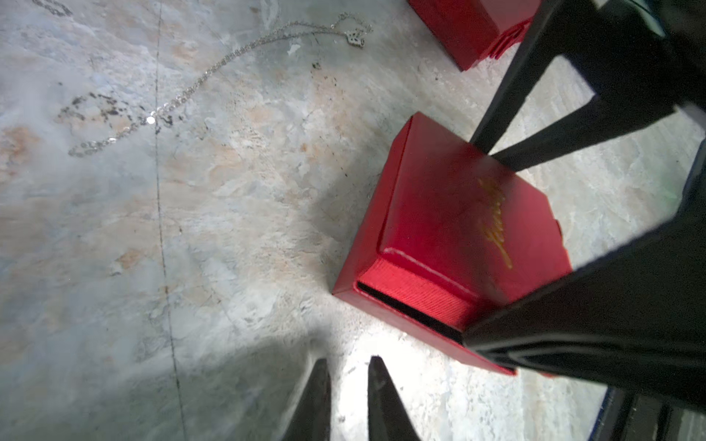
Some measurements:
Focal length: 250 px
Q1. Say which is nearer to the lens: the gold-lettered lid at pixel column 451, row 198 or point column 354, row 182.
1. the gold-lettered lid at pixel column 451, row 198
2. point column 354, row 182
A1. 1

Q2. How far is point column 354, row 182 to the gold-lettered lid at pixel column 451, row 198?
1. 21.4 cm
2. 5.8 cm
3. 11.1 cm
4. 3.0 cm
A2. 2

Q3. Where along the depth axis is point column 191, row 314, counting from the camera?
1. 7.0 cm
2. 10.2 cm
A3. 2

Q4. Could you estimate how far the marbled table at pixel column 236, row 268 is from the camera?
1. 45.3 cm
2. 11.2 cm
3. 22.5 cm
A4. 2

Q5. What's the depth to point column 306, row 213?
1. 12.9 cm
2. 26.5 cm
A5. 1

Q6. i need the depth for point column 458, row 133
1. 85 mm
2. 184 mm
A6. 2

